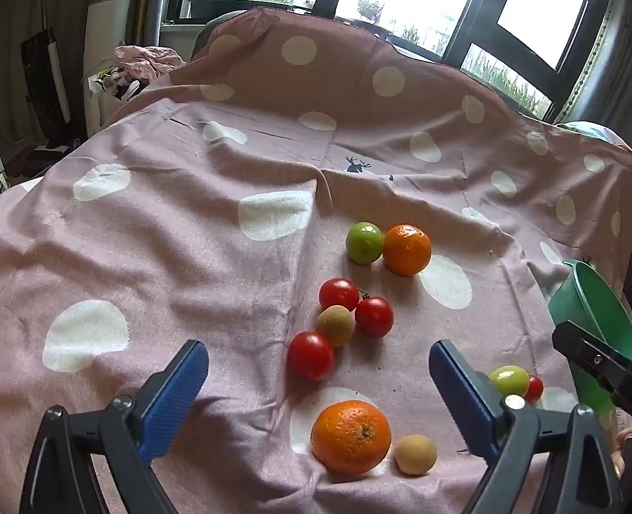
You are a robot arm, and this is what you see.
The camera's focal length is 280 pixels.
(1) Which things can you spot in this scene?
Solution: I can see oranges, small red tomatoes, round tan fruits, small green fruits, a green container, a spotted cloth, a window and the gripper's jaws.
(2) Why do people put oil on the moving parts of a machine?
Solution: Oil reduces friction between the parts, so they move smoothly and wear out more slowly.
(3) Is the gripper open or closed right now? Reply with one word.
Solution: Open
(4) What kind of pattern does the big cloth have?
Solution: The cloth is dusty pink with large pale spots scattered over it.
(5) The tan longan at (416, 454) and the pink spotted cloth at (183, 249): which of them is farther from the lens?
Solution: the pink spotted cloth
